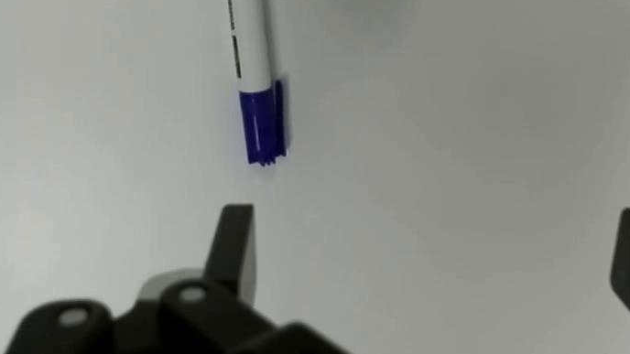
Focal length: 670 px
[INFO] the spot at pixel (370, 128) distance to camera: 331 mm.
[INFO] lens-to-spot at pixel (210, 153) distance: 332 mm.
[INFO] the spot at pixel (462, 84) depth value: 324 mm.
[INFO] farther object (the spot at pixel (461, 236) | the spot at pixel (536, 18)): The spot at pixel (461, 236).
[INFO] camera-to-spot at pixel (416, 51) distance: 315 mm.
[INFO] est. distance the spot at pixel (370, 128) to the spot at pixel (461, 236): 82 mm.
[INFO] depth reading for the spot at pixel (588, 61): 323 mm.
